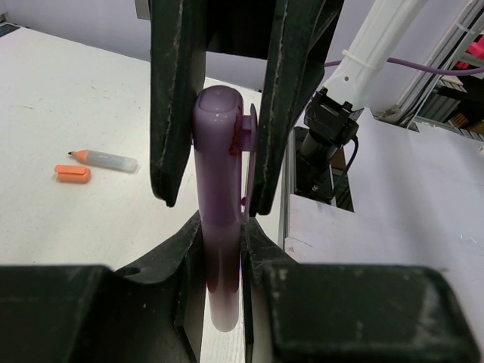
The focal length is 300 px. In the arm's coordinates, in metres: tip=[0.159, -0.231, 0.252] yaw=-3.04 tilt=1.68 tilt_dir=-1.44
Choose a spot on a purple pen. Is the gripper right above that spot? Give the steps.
Purple pen: at (222, 135)
Where the gripper would land: (186, 357)
Error right in the image ~ -0.012 m, after correcting for the viewing angle (in raw pixels, the point is right of the landing spot)
Error up in the image ~ -0.027 m, after correcting for the viewing angle (in raw pixels, the point is above the landing spot)
Image right, in the arm's axes = (cos(yaw), sin(yaw)) = (cos(-3.04), sin(-3.04)) = (-0.995, -0.101)
Image up, in the arm's axes = (-sin(yaw), cos(yaw)) = (0.101, -0.995)
Move = error right * image right + error up * image up = -0.012 * (-0.995, -0.101) + (-0.027) * (0.101, -0.995) = (0.009, 0.028) m
New position = tip + move = (0.159, -0.231) + (0.009, 0.028) = (0.168, -0.203) m
Distance to move = sqrt(0.009**2 + 0.028**2) = 0.029 m
Lined up (within 0.02 m)? 0.029 >= 0.02, so no
